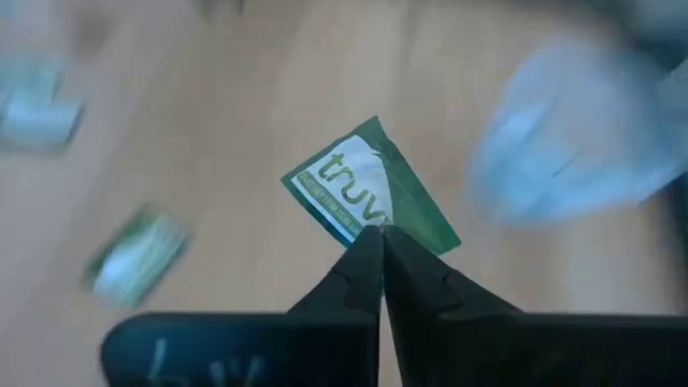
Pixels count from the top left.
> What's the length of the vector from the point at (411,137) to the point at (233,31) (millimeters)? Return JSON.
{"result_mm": 183}
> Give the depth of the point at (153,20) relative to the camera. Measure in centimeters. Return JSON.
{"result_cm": 29.8}
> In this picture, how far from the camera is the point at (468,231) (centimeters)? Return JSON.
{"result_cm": 25.8}
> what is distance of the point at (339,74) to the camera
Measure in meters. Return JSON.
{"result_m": 0.305}
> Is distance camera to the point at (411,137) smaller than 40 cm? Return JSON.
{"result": true}
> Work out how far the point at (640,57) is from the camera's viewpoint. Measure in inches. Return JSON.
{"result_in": 14.3}
